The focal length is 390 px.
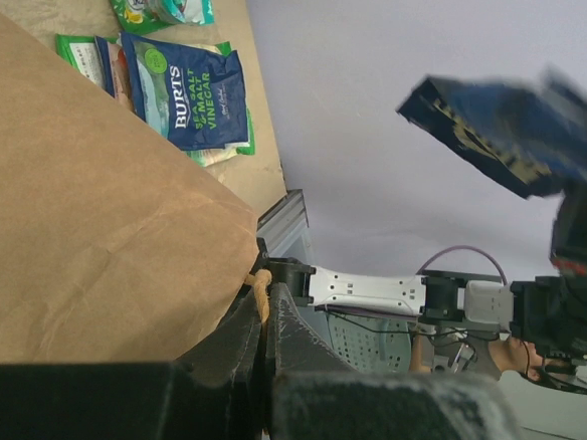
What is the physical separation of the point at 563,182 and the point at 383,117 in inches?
20.49

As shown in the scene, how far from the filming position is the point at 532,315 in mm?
396

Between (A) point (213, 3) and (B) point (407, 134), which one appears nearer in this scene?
(A) point (213, 3)

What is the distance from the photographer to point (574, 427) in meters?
2.41

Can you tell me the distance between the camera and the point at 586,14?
1.856ft

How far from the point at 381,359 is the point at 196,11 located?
0.94 m

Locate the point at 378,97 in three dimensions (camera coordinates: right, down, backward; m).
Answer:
(0.162, -0.233, -0.749)

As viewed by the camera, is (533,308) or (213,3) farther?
(213,3)

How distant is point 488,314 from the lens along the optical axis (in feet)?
1.56

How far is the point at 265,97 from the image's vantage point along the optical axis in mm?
809

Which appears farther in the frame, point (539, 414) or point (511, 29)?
point (539, 414)

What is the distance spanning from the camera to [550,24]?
58.8 centimetres

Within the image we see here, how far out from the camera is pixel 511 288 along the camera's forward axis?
44.5 centimetres

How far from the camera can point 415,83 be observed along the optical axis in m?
0.71

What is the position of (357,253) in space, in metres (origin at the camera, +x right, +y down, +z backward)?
(0.152, 0.080, -0.934)

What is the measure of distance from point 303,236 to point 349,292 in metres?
0.34

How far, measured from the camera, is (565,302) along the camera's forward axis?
0.34 meters

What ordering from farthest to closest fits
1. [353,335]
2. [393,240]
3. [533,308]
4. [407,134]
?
1. [353,335]
2. [393,240]
3. [407,134]
4. [533,308]

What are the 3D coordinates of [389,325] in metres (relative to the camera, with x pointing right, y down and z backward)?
(0.249, 0.275, -1.010)

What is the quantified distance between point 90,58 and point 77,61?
0.71 inches

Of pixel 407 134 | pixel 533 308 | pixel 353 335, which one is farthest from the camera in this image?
pixel 353 335

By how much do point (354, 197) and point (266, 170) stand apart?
0.675 feet

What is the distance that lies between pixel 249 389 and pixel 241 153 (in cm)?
64.4
